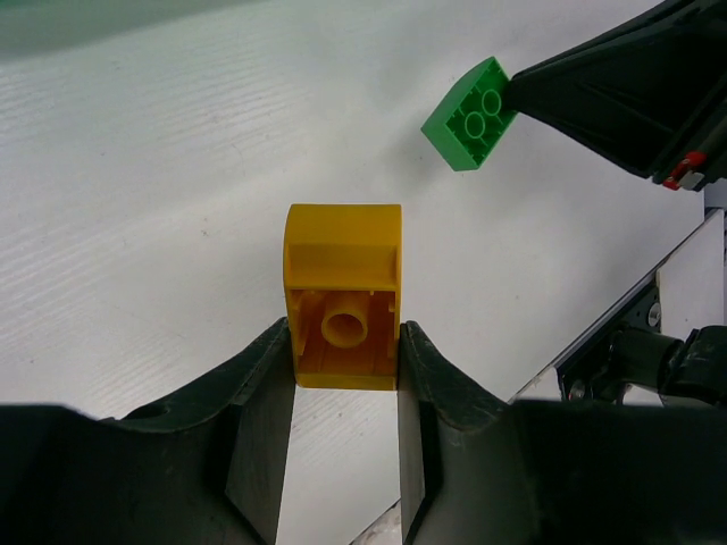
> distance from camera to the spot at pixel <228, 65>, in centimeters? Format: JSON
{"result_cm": 23.2}
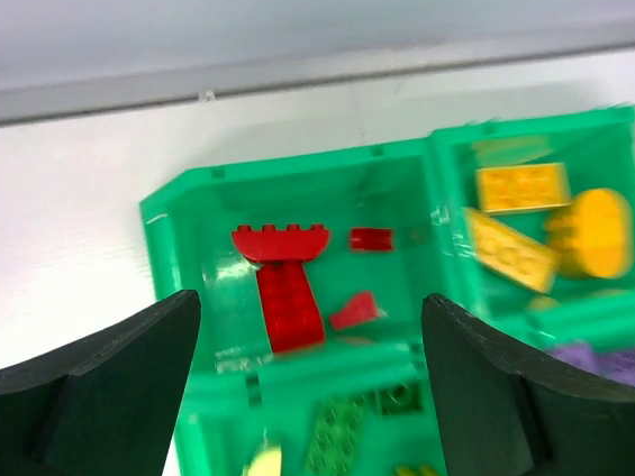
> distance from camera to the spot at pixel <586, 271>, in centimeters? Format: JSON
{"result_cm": 29.6}
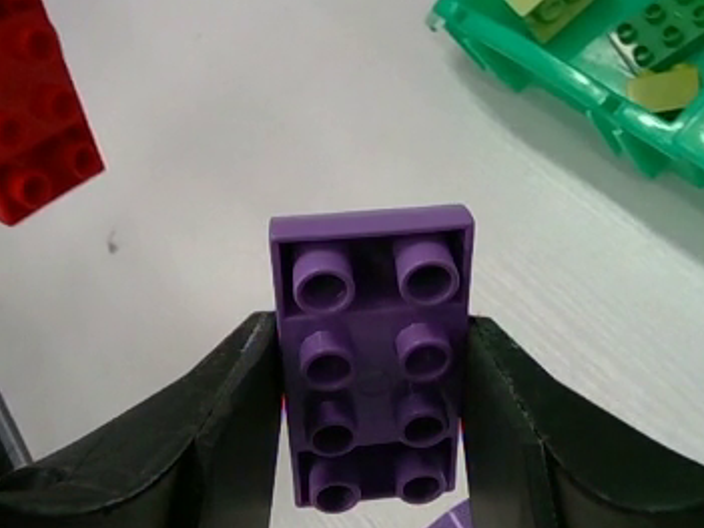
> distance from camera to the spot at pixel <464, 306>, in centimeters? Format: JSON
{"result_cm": 13.0}
